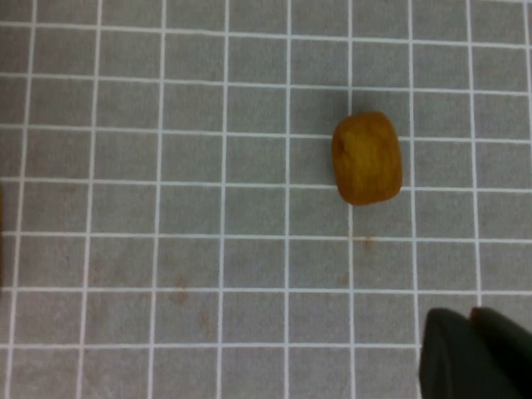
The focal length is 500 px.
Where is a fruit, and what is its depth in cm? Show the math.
Location: (366, 159)
Edge pixels: (360, 113), (373, 203)
Size in pixels = sqrt((373 - 360)**2 + (203 - 113)**2) = 91 px
Physical size ~ 6.7 cm
Distance from the camera = focal length * physical size / size in pixels = 500 * 6.7 / 91 = 36.8 cm
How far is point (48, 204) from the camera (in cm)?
36.9
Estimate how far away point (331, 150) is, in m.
0.41
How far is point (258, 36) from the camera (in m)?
0.41
